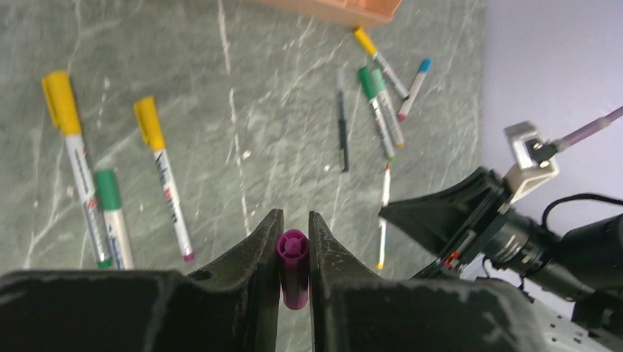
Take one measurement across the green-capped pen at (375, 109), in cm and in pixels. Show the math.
True span ≈ 14.0 cm
Edges: (362, 68), (392, 160)
Span in pixels = √((392 − 362)² + (160 − 68)²) = 97 px
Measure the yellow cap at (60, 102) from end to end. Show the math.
True span ≈ 4.1 cm
Edges: (53, 71), (68, 134)
Span in pixels = √((68 − 53)² + (134 − 71)²) = 65 px
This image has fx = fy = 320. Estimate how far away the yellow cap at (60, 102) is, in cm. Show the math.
Distance = focal length × true span ÷ span in pixels = 320 × 4.1 ÷ 65 = 20.2 cm
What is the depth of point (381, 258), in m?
0.483
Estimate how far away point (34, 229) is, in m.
0.212
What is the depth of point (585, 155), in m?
0.618
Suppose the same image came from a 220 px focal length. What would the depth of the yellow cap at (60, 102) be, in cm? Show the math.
Distance = focal length × true span ÷ span in pixels = 220 × 4.1 ÷ 65 = 13.9 cm
